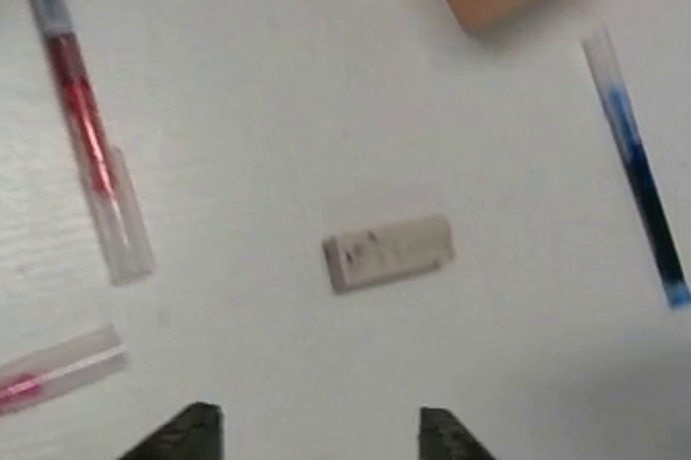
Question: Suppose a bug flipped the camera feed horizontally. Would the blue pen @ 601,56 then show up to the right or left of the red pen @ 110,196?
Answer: left

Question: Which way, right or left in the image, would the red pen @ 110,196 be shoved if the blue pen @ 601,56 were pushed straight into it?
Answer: left

